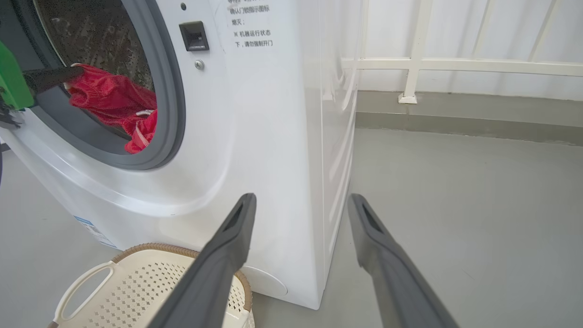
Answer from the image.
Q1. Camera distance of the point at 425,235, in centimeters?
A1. I'd say 53.6 cm.

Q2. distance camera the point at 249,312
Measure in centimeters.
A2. I'd say 32.3 cm.

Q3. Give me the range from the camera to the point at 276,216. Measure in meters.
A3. It's roughly 0.276 m from the lens.

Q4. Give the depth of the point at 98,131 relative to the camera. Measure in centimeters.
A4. Depth: 38.7 cm.

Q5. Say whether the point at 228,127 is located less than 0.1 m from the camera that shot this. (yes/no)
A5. No.

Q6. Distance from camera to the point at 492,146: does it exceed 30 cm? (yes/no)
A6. Yes.

